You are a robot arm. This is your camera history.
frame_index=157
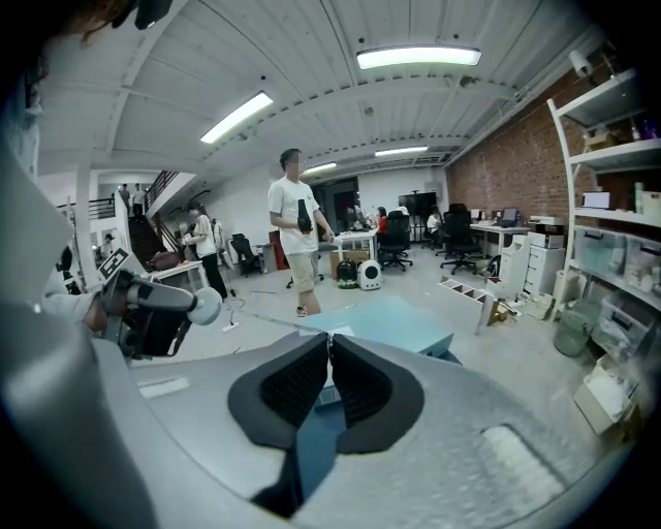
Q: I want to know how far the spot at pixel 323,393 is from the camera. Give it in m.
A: 0.22m
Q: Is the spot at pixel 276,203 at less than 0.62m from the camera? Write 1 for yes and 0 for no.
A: 0
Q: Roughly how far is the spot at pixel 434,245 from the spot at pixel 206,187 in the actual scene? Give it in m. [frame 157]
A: 7.22m
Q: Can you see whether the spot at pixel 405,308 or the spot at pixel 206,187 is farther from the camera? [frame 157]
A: The spot at pixel 206,187
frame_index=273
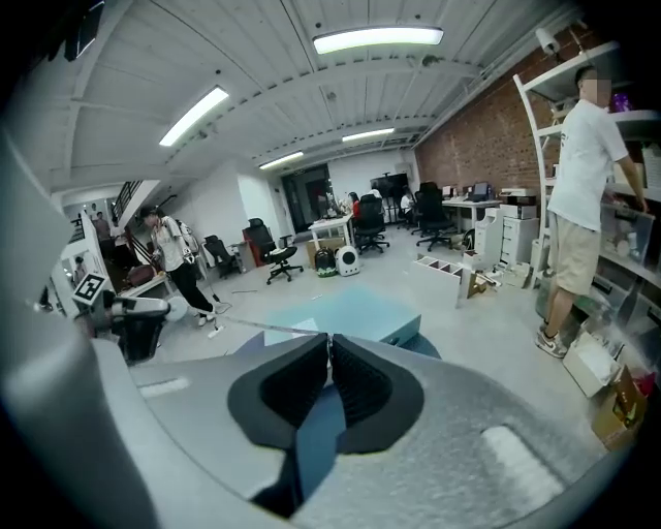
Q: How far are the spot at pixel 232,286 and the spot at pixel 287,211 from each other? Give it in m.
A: 3.18m
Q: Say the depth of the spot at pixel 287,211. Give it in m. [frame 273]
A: 5.06m
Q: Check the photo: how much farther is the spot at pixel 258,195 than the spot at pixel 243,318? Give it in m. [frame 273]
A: 2.26m
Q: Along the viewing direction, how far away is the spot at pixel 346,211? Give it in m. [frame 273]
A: 3.48m
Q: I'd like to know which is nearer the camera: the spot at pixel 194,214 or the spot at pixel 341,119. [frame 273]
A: The spot at pixel 341,119
